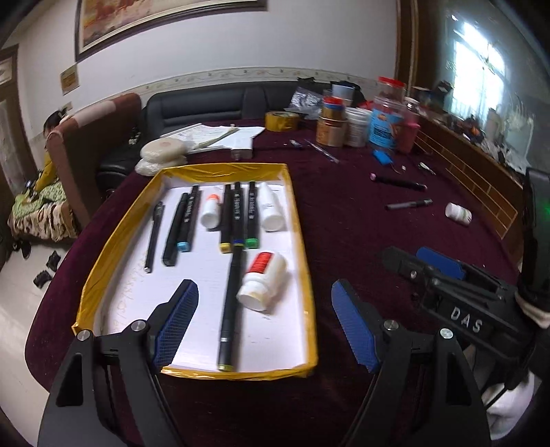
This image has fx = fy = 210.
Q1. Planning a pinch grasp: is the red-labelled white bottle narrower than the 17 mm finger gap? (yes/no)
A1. no

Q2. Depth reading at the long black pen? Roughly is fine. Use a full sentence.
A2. Relative to the camera, the long black pen sits at a depth of 188 mm.

